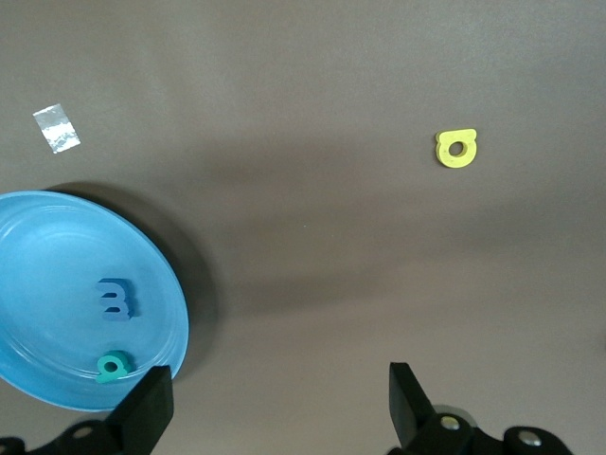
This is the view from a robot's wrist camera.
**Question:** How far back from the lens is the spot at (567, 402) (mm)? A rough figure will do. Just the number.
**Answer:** 307

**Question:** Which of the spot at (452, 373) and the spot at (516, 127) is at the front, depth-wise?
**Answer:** spot at (516, 127)

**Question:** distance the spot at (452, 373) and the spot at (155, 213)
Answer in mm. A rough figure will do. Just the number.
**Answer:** 274

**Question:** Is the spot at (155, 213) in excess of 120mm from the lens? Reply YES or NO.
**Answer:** YES

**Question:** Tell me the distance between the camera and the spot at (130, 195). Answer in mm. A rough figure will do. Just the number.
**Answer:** 277

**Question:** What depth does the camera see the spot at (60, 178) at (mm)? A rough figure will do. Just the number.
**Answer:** 277

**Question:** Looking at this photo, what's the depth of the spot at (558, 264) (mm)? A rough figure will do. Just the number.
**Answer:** 268

